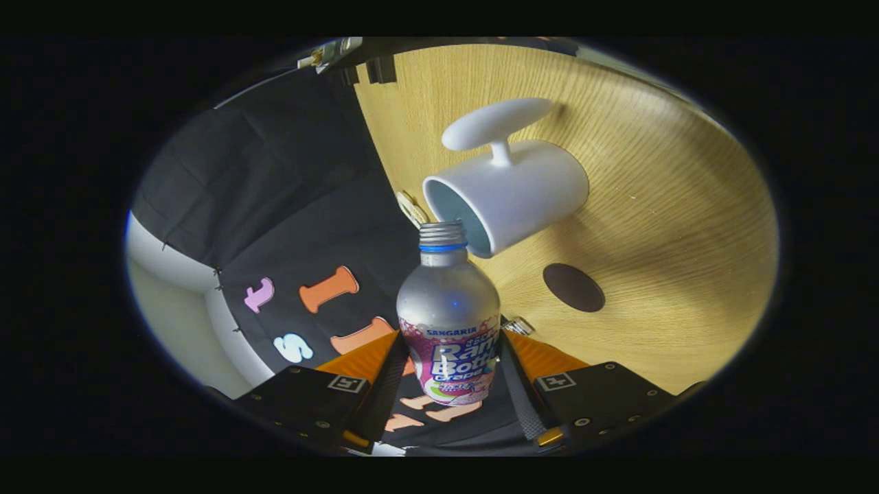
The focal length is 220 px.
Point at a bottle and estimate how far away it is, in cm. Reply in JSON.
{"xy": [447, 297], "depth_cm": 10.6}
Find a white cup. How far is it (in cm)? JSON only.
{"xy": [517, 187], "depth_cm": 10.5}
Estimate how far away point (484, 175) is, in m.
0.10
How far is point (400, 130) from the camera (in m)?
0.30
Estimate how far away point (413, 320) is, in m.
0.11
